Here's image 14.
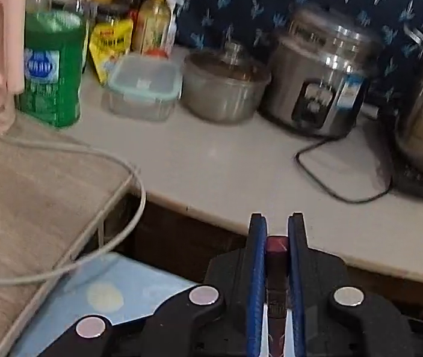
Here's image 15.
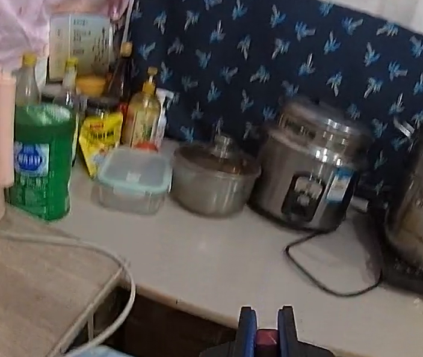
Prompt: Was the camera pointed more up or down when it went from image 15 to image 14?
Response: down

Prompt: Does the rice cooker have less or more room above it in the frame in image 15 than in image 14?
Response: more

